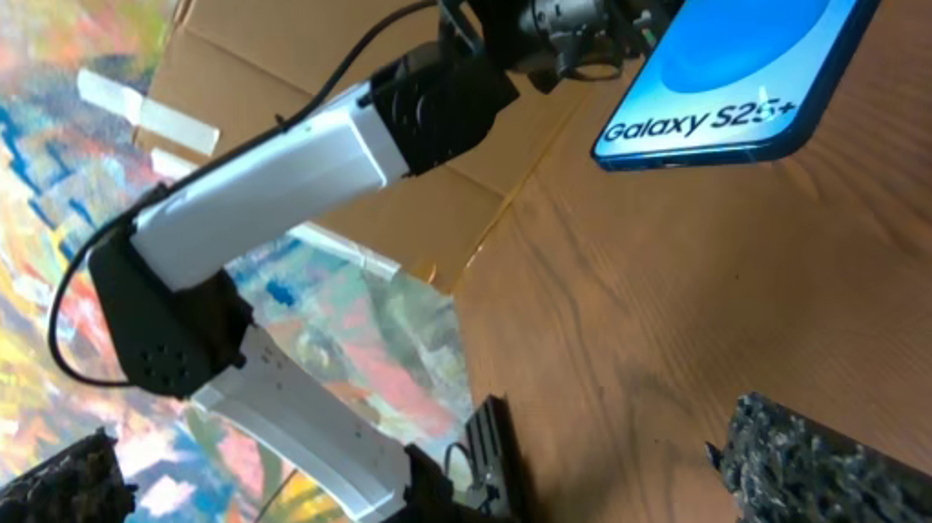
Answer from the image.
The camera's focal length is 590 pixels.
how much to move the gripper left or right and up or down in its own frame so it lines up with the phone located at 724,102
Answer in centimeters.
Move the gripper 10.3 cm to the right and 3.5 cm up.
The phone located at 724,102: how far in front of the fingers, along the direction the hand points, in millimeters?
119 mm along the approach axis.
